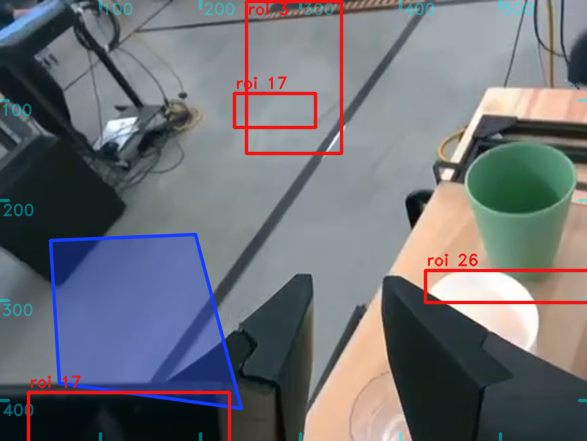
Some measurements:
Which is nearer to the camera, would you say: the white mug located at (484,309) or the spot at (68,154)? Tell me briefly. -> The white mug located at (484,309), I think.
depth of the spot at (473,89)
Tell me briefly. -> Maybe 7.2 feet.
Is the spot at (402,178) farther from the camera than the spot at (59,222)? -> no
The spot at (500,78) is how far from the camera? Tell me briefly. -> The spot at (500,78) sits about 7.2 feet away.
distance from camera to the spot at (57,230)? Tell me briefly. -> The camera is 7.8 feet from the spot at (57,230).
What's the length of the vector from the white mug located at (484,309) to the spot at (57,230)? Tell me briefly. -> I get 8.0 feet.
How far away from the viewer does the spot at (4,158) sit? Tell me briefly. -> Depth: 7.9 feet.
